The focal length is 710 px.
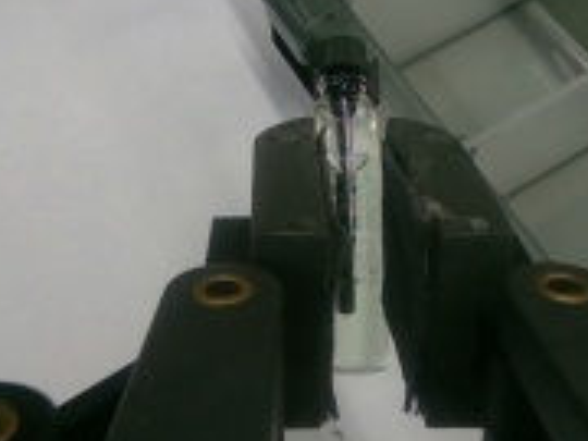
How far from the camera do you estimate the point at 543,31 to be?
200 mm

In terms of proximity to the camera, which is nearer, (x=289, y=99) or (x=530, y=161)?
(x=530, y=161)

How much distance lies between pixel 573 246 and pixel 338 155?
0.337ft

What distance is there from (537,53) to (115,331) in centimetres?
13.6

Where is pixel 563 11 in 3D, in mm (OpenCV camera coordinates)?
(74, -58, 193)

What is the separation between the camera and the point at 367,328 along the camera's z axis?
0.092 meters

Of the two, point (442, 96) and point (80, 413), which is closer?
point (80, 413)

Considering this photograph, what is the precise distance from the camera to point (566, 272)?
7.6 cm

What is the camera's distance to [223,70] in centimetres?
20.7

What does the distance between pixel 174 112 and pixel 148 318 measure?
0.060m

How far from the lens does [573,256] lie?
173 mm

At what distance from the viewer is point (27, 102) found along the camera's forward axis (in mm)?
210

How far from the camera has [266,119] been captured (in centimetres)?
19.8

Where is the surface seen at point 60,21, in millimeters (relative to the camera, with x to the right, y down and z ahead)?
(-73, -63, 221)

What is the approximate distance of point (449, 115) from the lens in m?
0.192

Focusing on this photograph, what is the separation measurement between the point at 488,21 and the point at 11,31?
0.146m

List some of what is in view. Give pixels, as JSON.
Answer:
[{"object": "small clear vial", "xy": [347, 155]}]

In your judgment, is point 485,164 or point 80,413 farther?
point 485,164
